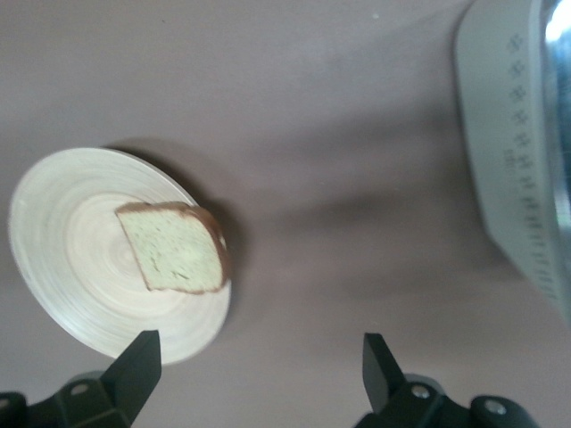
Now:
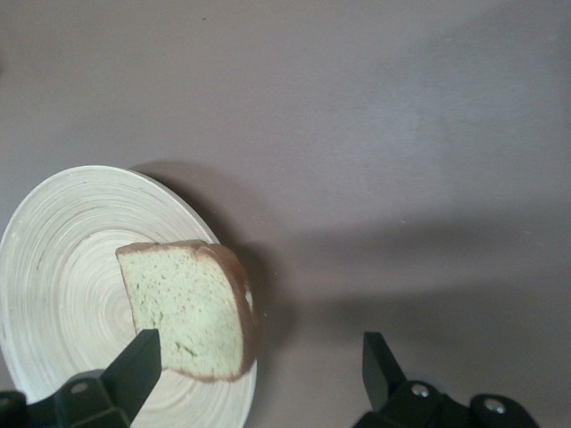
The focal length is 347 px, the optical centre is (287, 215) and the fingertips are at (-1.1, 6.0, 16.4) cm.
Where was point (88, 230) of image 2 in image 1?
[86, 194]
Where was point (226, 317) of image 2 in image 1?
[208, 254]
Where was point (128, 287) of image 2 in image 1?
[129, 236]
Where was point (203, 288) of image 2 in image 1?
[190, 236]
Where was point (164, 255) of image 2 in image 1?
[158, 214]
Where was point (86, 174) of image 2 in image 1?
[81, 154]
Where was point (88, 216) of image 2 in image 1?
[85, 183]
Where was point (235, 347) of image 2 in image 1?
[216, 272]
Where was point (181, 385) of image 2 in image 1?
[178, 298]
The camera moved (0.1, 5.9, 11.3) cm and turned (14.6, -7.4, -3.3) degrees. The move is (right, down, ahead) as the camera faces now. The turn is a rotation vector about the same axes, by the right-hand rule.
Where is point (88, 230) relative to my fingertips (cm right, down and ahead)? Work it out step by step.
Match in image 1: (86, 194)
Lens distortion: small
Corrected for the turn = (86, 194) rotated by (-14.6, 7.4, 3.3) degrees = (139, 272)
Shift in x = 139 - 88 = 51 px
Pixels from centre = 139 - 287 = -148 px
Depth = (focal length * move right - pixels from centre * move ahead) / shift = (347 * 0.1 - (-148) * 11.3) / 51 = (34.7 - (-1672.4)) / 51 = 1707.1 / 51 = 33.5 cm
Right of the camera: about -19.4 cm
Down from the camera: about 1.5 cm
From the fingertips = (right, down, depth) - fingertips = (-19.4, 1.5, 33.5) - (-1.1, 6.0, 16.4) = (-18.3, -4.5, 17.1) cm
Would closing now pinch that exact spot? no
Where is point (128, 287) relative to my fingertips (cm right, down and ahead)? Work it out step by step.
Match in image 1: (129, 236)
Lens distortion: small
Corrected for the turn = (129, 236) rotated by (-14.6, 7.4, 3.3) degrees = (171, 317)
Shift in x = 171 - 128 = 43 px
Pixels from centre = 171 - 287 = -116 px
Depth = (focal length * move right - pixels from centre * move ahead) / shift = (347 * 0.1 - (-116) * 11.3) / 43 = (34.7 - (-1310.8)) / 43 = 1345.5 / 43 = 31.3 cm
Right of the camera: about -14.4 cm
Down from the camera: about 6.6 cm
From the fingertips = (right, down, depth) - fingertips = (-14.4, 6.6, 31.3) - (-1.1, 6.0, 16.4) = (-13.3, 0.6, 14.9) cm
Would closing now pinch that exact spot? no
